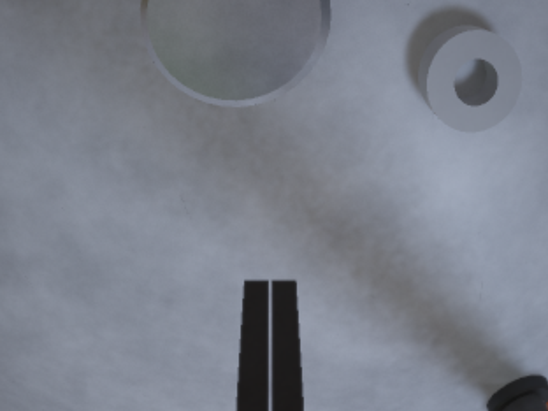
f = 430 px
Query: How far does the camera sit from the can near (x=236, y=14)? Give it in centimeters.
Result: 14.7
Query: Work out whether the point at (x=150, y=2) or the point at (x=109, y=160) is the more distant one.
Result: point at (x=109, y=160)
Query: What is the distance between the camera and the point at (x=533, y=220)? Give it in centimeters.
Result: 32.2
Query: Tell me how far into the scene the point at (x=85, y=243) sits, measured from the camera. Give it in centimeters.
Result: 34.3
Query: Give me the range from the camera to the point at (x=527, y=174). Give it in centimeters.
Result: 30.0
Query: Is the point at (x=308, y=320) less than 70cm away from where the picture was taken? (yes/no)
Result: yes
Query: Between the point at (x=109, y=160) and the can near (x=236, y=14), how far is it? Give it in centimeters.
Result: 19.2
